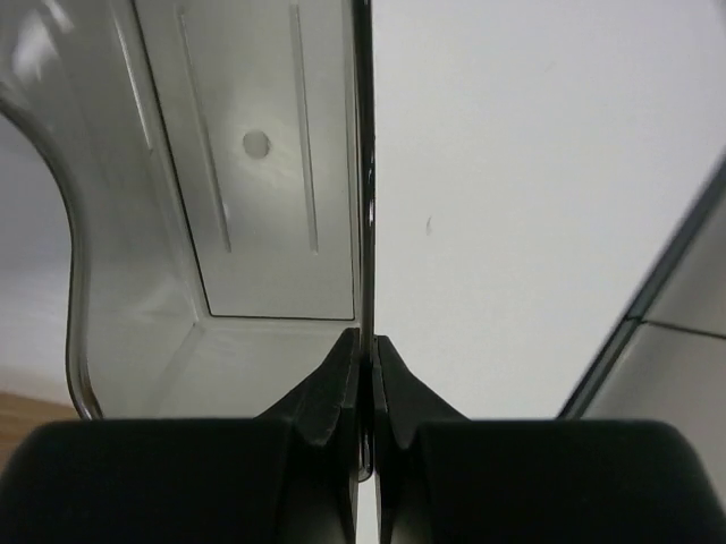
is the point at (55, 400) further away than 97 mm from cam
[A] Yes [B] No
[A] Yes

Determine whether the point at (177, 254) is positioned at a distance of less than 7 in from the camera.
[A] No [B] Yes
[A] No

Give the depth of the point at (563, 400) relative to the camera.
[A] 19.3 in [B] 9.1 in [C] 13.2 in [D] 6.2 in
[A] 19.3 in

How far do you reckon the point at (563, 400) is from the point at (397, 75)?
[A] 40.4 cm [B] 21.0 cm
[A] 40.4 cm

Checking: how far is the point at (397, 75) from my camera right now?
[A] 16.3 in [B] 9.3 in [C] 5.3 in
[B] 9.3 in

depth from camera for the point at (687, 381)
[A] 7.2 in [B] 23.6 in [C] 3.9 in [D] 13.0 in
[B] 23.6 in

